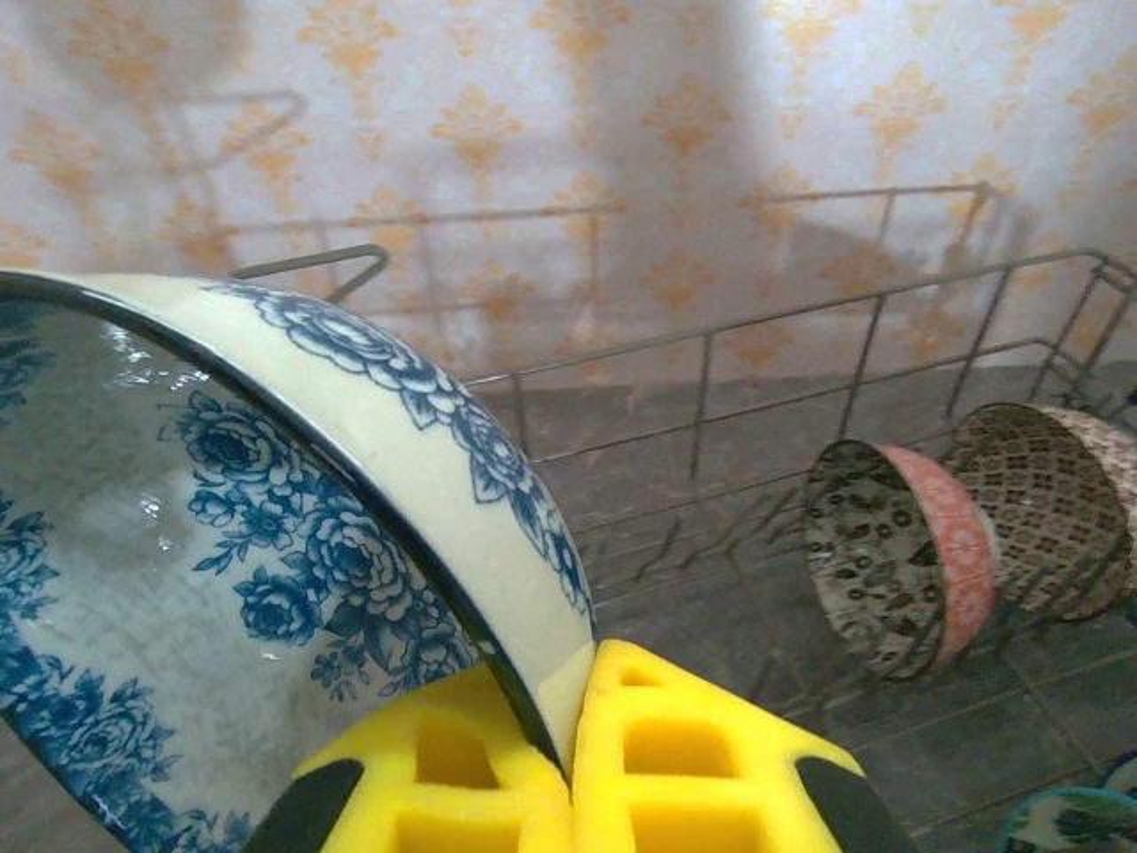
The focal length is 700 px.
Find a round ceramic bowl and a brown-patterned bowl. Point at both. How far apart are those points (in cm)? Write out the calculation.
Round ceramic bowl: pixel (901, 546), depth ~ 37.8 cm
Brown-patterned bowl: pixel (1049, 493), depth ~ 39.8 cm
Gap in the image plane ~ 9.9 cm
Depth gap = 39.8 - 37.8 = 2.0 cm
Straight-line distance = sqrt(gap in the image plane**2 + depth gap**2) = sqrt(9.9**2 + 2.0**2) = 10.1 cm
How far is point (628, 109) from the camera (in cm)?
46.0
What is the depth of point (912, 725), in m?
0.38
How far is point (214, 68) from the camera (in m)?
0.43
